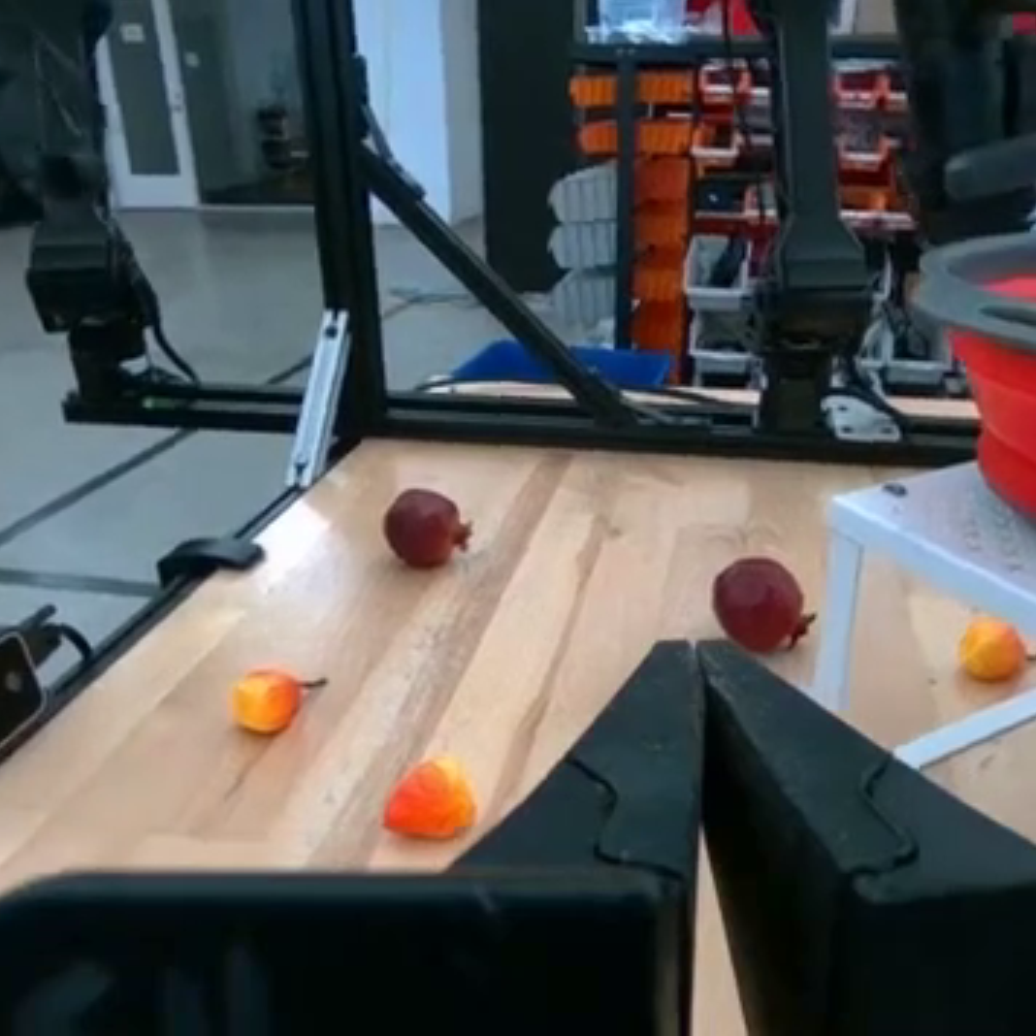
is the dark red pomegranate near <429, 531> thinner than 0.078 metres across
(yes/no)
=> Yes
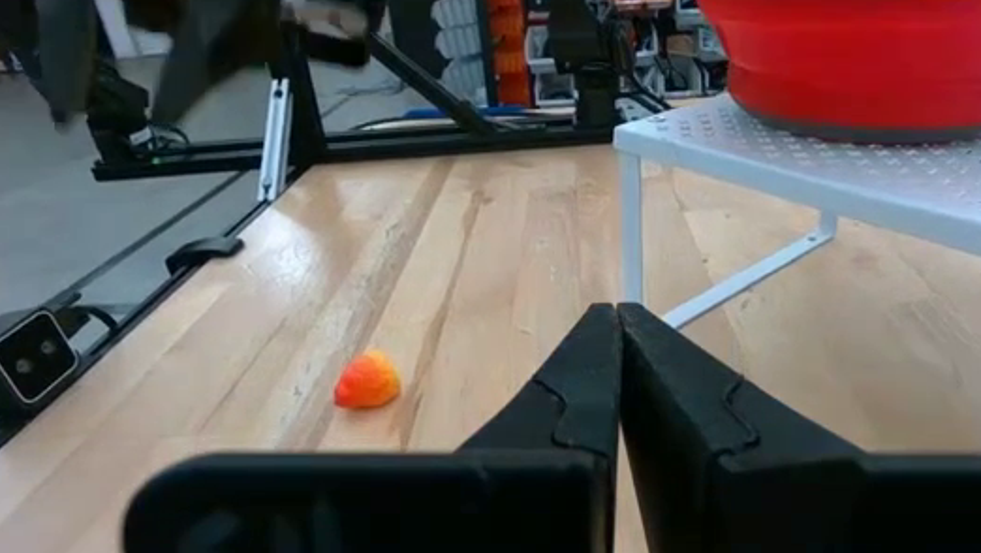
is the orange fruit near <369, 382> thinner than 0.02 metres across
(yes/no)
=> No
